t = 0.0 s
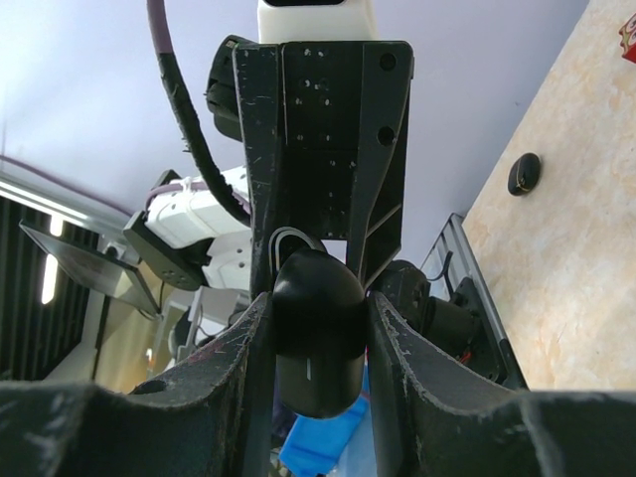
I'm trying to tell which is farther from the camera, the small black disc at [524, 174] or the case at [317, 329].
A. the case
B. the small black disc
B. the small black disc
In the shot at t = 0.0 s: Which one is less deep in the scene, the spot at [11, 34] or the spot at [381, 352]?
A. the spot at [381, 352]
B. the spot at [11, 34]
A. the spot at [381, 352]
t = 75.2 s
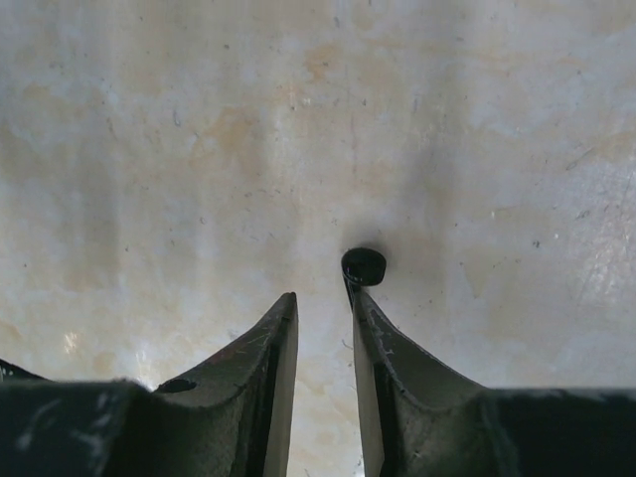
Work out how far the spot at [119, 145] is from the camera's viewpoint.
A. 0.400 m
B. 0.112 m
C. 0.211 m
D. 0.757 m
C. 0.211 m
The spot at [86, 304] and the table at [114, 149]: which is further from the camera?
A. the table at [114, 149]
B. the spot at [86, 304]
B. the spot at [86, 304]
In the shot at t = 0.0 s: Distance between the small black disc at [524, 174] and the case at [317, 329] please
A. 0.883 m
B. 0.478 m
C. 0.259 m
B. 0.478 m
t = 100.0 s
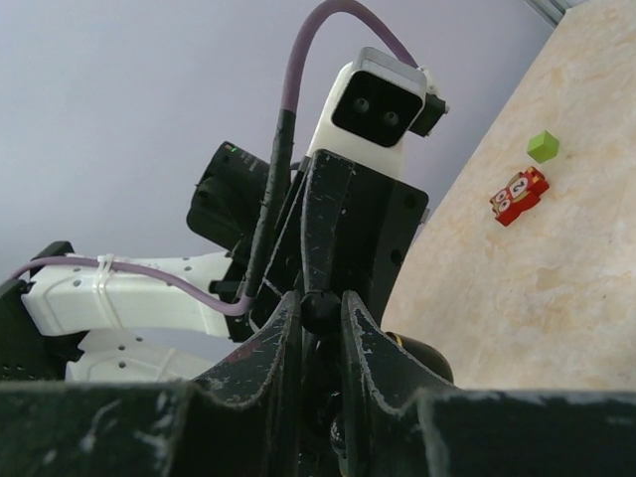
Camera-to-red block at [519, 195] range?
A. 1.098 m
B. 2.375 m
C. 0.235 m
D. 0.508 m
D. 0.508 m
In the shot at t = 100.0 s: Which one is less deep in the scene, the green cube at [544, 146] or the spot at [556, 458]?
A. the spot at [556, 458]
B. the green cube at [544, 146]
A. the spot at [556, 458]
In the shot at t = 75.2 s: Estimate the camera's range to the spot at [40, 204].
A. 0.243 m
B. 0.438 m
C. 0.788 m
A. 0.243 m
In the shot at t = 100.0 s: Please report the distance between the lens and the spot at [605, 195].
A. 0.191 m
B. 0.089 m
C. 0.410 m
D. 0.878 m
C. 0.410 m
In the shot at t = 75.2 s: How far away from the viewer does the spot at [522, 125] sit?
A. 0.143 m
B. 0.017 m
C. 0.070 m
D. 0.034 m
A. 0.143 m
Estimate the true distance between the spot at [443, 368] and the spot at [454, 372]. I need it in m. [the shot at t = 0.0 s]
0.002 m
